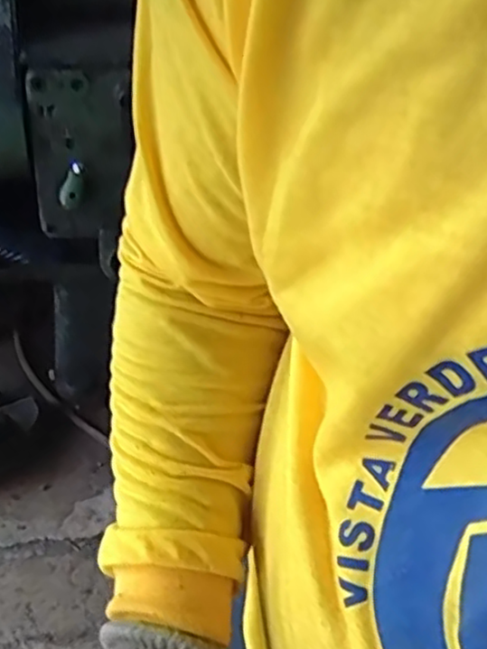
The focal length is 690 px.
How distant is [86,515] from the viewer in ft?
4.303

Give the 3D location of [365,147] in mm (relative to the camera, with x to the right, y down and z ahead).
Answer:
(34, -50, 203)

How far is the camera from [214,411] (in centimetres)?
34.7

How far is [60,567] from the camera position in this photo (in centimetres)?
122.9

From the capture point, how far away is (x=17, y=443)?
1.369m

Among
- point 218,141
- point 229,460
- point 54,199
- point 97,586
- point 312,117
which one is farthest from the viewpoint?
point 97,586

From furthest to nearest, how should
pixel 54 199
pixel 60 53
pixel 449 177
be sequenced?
pixel 54 199 → pixel 60 53 → pixel 449 177

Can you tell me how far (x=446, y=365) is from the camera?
0.212m

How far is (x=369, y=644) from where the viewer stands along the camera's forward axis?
0.826 feet

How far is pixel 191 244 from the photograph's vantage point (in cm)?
32.2

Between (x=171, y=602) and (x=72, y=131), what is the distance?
856 millimetres

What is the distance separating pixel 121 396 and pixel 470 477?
18.9 cm

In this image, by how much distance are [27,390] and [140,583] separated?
1198mm

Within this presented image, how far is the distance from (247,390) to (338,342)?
13.2 cm

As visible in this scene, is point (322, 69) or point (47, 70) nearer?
point (322, 69)

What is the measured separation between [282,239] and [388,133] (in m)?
0.060

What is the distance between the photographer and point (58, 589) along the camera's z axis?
1.198 metres

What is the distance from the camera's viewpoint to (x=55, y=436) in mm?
1414

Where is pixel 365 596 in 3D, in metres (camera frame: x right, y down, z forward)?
(0.046, 0.103, 0.258)

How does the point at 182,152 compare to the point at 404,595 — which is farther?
the point at 182,152

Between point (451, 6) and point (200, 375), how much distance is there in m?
0.211

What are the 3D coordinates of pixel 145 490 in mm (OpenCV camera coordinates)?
(-49, 84, 338)

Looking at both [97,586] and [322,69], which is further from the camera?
[97,586]
